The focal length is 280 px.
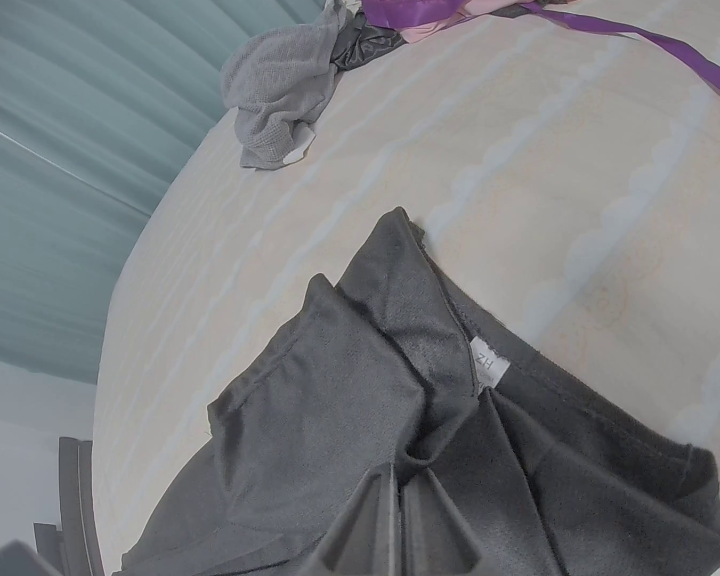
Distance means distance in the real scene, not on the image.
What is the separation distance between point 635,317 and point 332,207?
19.7 centimetres

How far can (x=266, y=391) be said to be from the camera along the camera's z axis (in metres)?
0.168

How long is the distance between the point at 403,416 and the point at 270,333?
0.121 meters

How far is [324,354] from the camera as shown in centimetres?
15.1

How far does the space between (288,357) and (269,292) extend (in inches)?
2.59

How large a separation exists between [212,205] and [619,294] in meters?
0.492

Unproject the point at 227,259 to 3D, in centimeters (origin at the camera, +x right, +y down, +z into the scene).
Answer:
(-14.4, -3.3, 29.1)

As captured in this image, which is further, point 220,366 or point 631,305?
point 220,366

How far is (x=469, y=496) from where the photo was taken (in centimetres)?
7.7

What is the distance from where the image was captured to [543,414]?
0.080 m

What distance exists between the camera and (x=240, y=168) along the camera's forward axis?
0.407 m

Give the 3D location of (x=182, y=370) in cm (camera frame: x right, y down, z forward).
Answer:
(-19.9, 8.4, 27.2)

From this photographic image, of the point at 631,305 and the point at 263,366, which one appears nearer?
the point at 631,305

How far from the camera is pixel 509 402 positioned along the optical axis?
8.8cm

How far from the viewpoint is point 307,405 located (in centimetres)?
14.5

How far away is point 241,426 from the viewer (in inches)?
6.53

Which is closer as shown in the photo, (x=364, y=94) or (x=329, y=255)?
(x=329, y=255)

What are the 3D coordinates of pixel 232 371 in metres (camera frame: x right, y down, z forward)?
(-0.104, 0.064, 0.209)

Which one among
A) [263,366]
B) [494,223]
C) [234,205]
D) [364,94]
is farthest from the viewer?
[234,205]

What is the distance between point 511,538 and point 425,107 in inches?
10.66

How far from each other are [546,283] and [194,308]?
1.123ft

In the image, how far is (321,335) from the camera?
0.515 ft

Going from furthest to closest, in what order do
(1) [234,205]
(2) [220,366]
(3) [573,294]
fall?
(1) [234,205], (2) [220,366], (3) [573,294]
